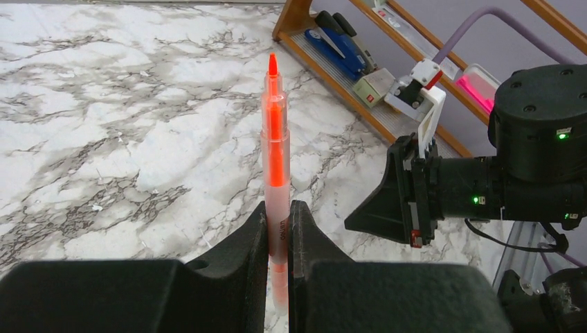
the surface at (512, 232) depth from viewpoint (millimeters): 612
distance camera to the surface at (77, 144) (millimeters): 314
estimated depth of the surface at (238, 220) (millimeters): 349
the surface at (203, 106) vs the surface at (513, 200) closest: surface at (513, 200)
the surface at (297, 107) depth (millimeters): 517
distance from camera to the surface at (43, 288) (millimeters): 32
